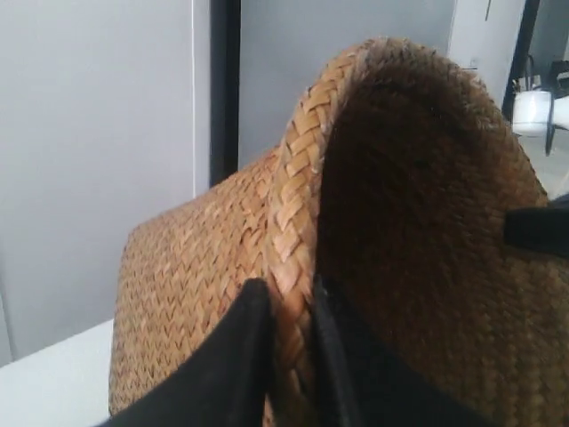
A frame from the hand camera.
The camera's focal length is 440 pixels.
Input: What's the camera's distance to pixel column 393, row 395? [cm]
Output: Depth: 6.7 cm.
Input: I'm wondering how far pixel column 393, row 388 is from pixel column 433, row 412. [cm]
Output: Looks like 0.8 cm.
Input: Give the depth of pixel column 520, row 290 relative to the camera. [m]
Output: Looks like 0.228 m.
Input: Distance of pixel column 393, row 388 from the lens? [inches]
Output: Roughly 2.7 in from the viewpoint.
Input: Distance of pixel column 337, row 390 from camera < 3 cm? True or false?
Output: false
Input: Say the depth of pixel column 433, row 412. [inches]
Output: The depth is 2.4 in.
